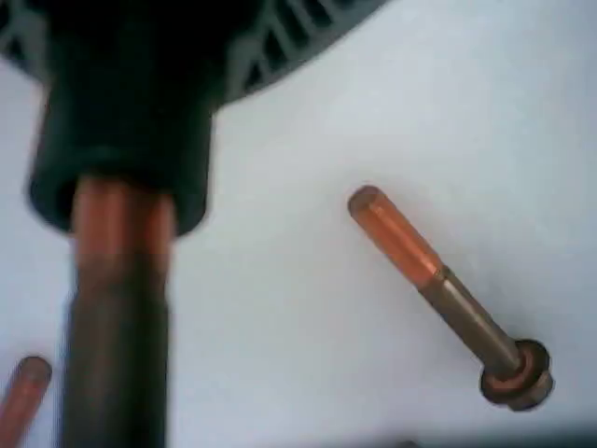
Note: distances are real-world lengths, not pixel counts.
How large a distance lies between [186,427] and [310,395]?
5.6 cm

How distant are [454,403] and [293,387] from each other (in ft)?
0.236

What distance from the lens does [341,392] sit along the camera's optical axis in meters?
0.193

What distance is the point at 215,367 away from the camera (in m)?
0.196

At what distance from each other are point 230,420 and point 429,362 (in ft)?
0.303

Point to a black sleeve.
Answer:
(121,122)

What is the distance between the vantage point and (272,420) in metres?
0.189

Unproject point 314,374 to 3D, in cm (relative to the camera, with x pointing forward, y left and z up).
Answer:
(19.5, -1.0, -7.2)

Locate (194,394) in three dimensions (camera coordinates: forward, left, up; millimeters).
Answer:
(192, 45, -80)

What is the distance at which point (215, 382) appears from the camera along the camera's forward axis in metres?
0.194

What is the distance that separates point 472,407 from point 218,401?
4.44 inches

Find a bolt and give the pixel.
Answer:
(449,300)

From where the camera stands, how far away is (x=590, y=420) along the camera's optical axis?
0.626ft

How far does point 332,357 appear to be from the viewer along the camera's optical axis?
19.7 centimetres

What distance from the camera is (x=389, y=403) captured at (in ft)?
0.622

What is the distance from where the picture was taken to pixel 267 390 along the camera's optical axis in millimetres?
193
